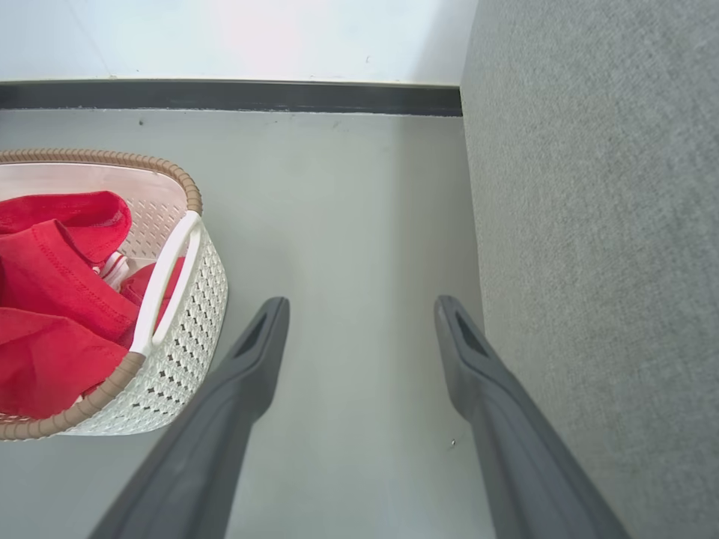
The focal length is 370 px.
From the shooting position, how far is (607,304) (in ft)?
0.423

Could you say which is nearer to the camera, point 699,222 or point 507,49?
point 699,222

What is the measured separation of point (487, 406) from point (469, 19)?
0.507 metres

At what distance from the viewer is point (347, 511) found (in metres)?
0.301

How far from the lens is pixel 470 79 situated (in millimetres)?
380

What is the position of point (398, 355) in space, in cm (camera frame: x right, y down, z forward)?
(3.9, 9.0, 37.0)

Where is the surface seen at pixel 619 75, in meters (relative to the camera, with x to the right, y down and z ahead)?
(0.103, -0.077, 0.143)

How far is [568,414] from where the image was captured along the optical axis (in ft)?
0.472

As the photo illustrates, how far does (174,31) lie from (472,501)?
0.652 m

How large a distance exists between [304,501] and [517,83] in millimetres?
368

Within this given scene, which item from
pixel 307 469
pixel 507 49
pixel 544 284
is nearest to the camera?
pixel 544 284

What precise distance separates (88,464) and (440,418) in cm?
33.8

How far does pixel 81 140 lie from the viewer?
1.868 feet

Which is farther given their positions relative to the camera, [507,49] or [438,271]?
[438,271]

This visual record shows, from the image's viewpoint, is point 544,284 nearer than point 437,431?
Yes

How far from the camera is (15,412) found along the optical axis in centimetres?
25.1

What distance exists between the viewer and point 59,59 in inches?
21.72

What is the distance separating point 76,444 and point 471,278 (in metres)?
0.438

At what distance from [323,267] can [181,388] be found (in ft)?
0.642

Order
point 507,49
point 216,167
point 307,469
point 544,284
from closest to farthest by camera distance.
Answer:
1. point 544,284
2. point 507,49
3. point 307,469
4. point 216,167

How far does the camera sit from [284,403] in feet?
1.154

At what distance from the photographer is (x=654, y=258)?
11.2 cm

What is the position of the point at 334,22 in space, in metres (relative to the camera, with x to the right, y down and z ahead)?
(-0.031, -0.304, 0.470)
